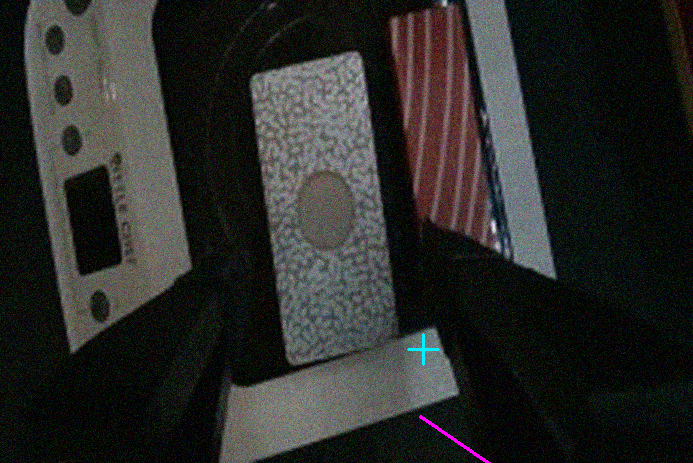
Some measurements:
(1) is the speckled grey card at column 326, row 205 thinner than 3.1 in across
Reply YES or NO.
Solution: YES.
